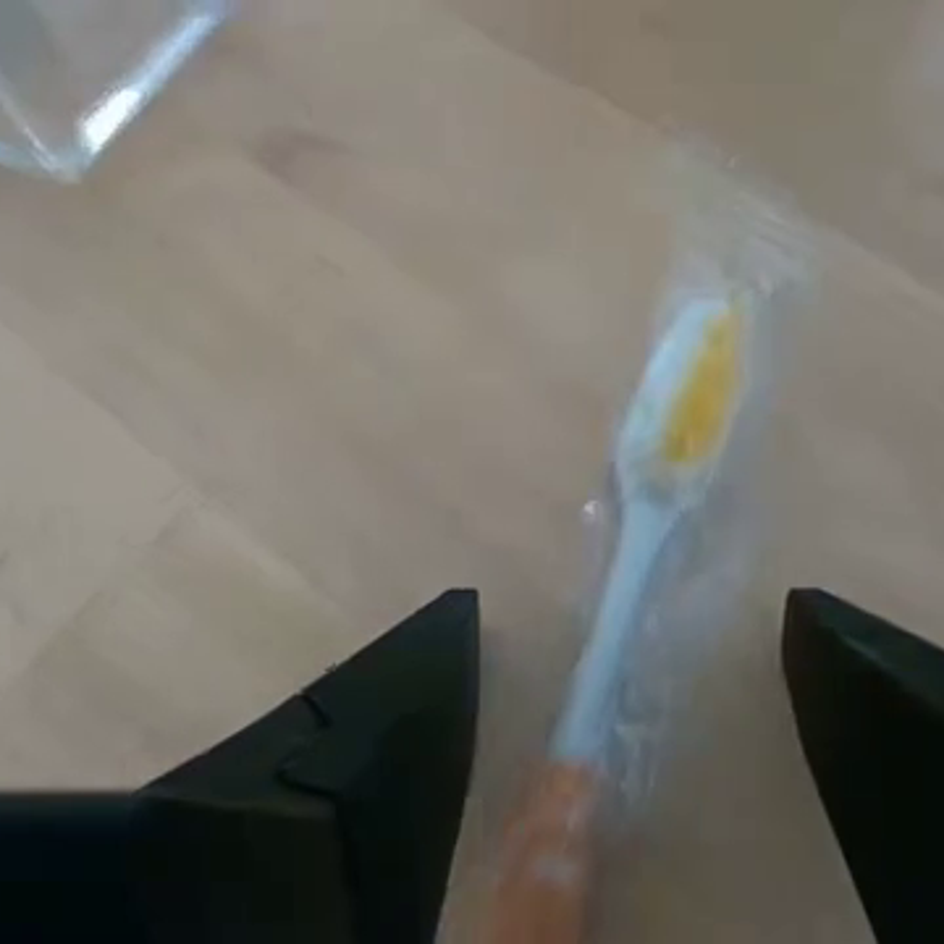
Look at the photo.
pre-approach end effector alignment for the toothbrush seen at (669, 441)	Right: 0.3 in and up: 0.7 in.
